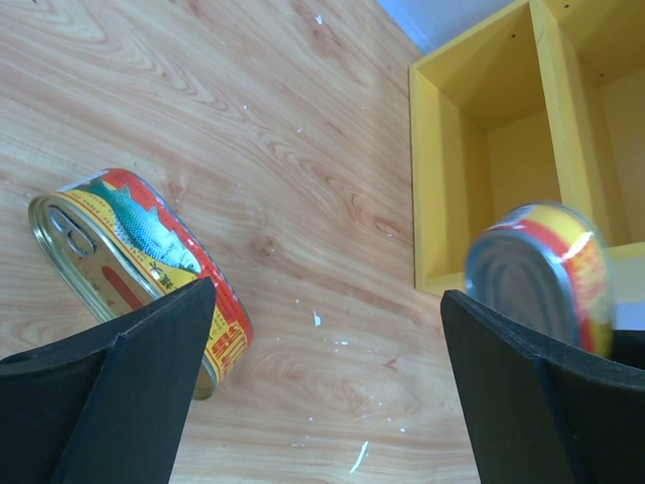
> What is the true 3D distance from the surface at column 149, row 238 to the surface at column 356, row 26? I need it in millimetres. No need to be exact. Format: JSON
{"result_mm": 444}
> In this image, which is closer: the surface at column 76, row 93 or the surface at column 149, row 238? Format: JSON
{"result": "surface at column 149, row 238"}
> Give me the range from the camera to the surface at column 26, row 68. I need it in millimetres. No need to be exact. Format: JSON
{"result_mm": 245}
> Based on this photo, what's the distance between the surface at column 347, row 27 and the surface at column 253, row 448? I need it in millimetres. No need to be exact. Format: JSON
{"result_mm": 490}
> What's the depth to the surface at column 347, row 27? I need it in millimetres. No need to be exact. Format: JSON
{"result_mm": 505}
